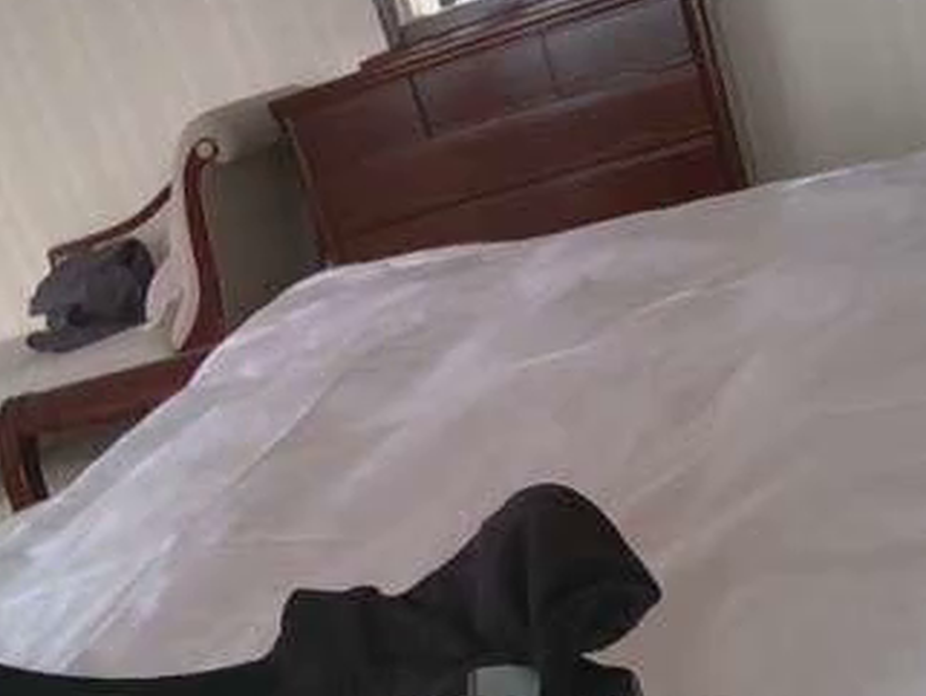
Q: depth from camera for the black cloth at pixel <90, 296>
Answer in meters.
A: It's about 3.32 meters away.
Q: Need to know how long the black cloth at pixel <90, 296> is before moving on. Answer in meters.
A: 0.38 meters, roughly.
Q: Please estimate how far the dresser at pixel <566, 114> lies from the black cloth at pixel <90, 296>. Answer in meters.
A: Somewhere around 1.50 meters.
